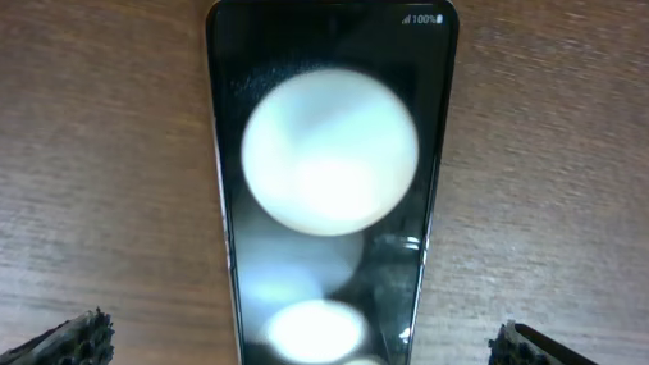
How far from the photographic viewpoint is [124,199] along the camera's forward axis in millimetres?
143

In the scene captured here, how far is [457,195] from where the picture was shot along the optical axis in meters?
0.150

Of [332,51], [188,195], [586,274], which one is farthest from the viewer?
[586,274]

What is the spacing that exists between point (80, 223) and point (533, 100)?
16.2cm

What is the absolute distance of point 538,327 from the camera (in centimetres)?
17.7

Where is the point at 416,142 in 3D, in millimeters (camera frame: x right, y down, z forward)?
(29, -12, 133)

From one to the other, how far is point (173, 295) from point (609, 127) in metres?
0.169

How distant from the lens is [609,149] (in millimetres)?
146

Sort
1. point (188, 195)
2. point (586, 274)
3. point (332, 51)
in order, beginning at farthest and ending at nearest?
point (586, 274)
point (188, 195)
point (332, 51)

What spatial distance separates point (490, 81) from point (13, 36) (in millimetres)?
146

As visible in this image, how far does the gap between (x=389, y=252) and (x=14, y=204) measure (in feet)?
0.440

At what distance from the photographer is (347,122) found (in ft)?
0.419

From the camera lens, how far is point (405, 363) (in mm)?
172

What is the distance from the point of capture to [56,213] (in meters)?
0.144

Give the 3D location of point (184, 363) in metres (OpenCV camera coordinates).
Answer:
(-0.061, 0.078, 0.175)

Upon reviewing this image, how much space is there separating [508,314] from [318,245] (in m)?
0.089

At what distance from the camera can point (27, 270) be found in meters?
0.153

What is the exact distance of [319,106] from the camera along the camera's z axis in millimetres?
125

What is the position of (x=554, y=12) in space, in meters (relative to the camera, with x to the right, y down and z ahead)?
(0.069, -0.051, 0.127)

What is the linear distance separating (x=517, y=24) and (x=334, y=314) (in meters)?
0.117

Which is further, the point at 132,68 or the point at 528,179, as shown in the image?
the point at 528,179

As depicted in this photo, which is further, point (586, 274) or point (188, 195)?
point (586, 274)
